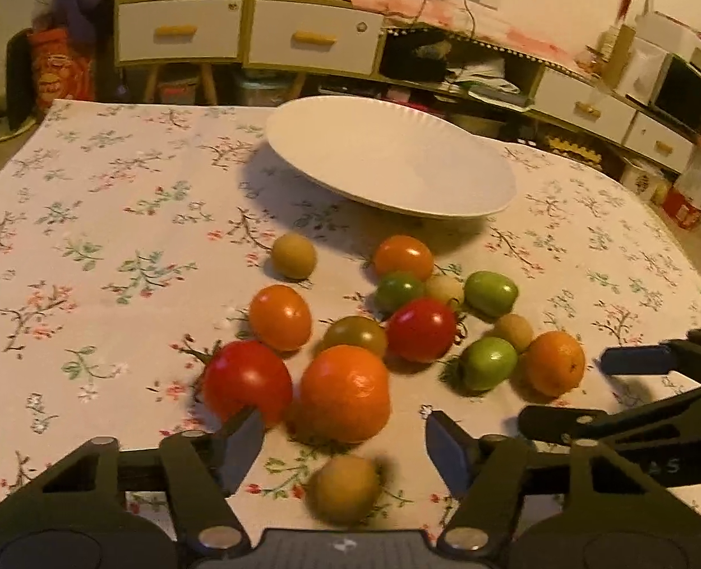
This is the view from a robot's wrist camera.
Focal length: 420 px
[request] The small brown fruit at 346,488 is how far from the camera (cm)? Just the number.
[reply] 15.0
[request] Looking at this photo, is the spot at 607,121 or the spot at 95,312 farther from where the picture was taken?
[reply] spot at 607,121
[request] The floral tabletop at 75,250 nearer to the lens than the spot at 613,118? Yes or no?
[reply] yes
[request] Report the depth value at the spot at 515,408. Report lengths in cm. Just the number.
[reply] 21.1
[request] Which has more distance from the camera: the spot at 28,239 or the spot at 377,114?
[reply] spot at 377,114
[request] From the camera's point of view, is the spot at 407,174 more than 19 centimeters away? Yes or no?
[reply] yes
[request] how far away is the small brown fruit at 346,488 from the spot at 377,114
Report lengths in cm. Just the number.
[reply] 35.2
